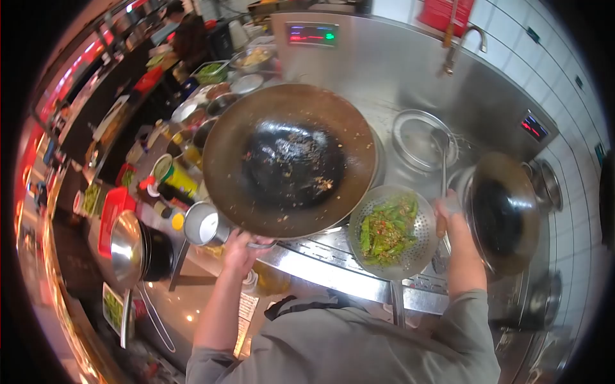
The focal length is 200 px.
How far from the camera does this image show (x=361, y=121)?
563 millimetres

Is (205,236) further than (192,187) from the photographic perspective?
No

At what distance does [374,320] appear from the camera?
331 millimetres

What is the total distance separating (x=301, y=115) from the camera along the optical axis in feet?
2.14

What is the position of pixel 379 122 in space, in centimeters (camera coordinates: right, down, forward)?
(29.4, -36.1, 83.1)

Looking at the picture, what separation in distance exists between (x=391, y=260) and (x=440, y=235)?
20.3 centimetres

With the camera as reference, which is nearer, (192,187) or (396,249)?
(396,249)

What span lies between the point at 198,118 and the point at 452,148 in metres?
1.12

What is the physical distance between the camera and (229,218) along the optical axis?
48.1 cm

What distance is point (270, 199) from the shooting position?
60.2cm

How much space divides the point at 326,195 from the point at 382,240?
227 mm

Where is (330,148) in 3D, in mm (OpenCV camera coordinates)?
(50, -178, 653)

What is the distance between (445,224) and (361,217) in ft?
0.90

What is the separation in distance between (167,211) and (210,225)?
10.85 inches

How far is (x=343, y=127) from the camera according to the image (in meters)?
0.62

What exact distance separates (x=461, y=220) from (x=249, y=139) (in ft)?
2.26

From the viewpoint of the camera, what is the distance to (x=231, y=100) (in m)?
0.77

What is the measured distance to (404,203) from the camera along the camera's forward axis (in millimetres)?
617

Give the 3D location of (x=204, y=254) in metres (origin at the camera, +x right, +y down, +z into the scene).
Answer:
(-0.815, 0.393, 1.255)

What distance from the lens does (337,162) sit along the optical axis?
0.64 metres
